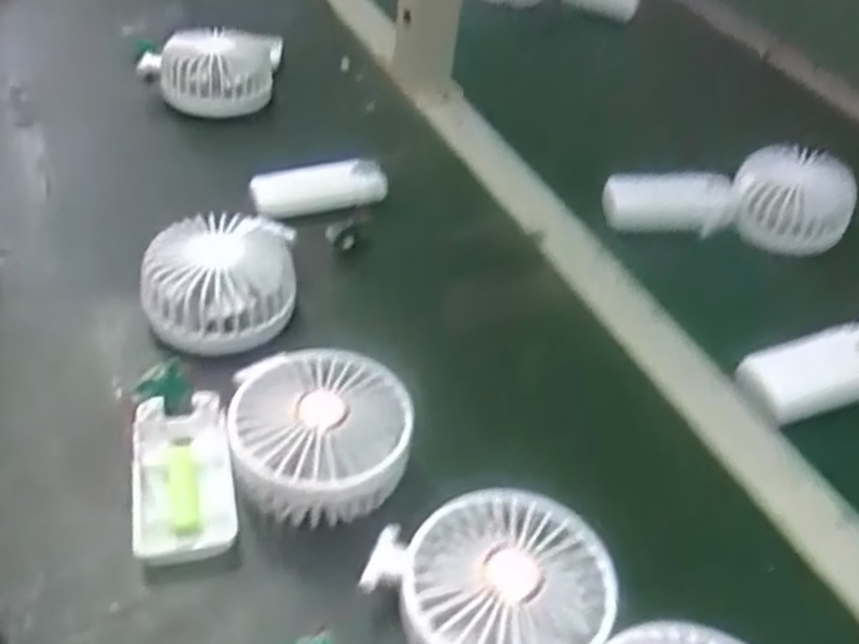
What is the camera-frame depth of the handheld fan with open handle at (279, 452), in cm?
42.4
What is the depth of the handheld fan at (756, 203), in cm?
64.1
